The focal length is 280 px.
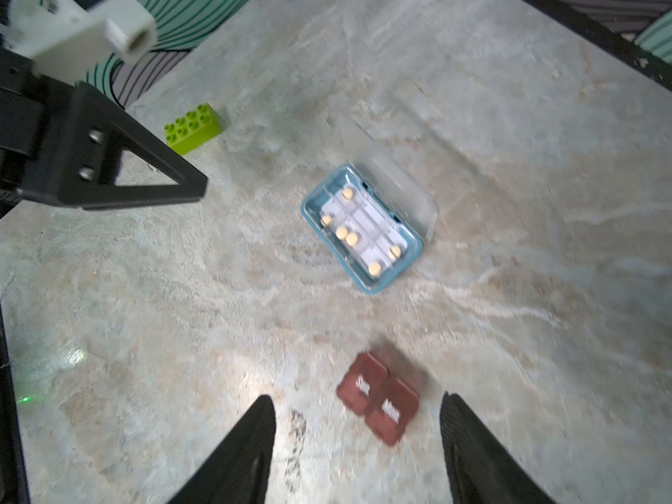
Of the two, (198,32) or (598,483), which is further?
(198,32)

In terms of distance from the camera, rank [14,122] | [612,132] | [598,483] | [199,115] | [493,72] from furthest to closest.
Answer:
[199,115], [493,72], [612,132], [598,483], [14,122]

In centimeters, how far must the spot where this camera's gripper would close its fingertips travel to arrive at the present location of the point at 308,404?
17.3

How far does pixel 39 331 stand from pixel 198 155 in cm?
27.7

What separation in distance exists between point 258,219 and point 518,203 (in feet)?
0.84

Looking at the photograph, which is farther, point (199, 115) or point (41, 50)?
point (199, 115)

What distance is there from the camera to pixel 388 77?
0.32m

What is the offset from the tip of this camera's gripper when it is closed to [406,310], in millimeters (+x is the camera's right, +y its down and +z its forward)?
(57, -3, 150)

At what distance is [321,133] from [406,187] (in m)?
0.12

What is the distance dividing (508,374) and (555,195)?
0.15m

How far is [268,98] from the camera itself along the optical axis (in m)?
0.36

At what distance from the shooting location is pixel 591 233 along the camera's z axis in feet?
0.74

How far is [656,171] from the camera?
0.738ft

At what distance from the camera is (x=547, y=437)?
19.8cm

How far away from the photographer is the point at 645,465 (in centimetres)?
18.0

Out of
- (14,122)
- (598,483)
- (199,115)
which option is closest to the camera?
(14,122)

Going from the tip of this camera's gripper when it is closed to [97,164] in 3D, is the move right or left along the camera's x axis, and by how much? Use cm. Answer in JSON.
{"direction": "left", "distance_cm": 14.3}

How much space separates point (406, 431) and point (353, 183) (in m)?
0.21

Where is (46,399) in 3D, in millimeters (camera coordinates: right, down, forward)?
(-321, 153, 330)

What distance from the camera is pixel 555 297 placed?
21.9 centimetres

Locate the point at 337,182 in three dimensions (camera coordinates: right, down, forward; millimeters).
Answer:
(2, -66, 290)

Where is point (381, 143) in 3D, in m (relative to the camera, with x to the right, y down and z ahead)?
(0.049, -0.109, 0.300)

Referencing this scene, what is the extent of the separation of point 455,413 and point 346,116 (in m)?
0.31

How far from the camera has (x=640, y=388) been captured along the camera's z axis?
0.19m

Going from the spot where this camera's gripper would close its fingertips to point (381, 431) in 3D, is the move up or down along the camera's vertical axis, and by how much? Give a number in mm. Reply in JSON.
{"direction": "down", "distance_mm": 74}

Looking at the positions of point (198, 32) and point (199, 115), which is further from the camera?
point (198, 32)

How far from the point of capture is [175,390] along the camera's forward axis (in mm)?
288
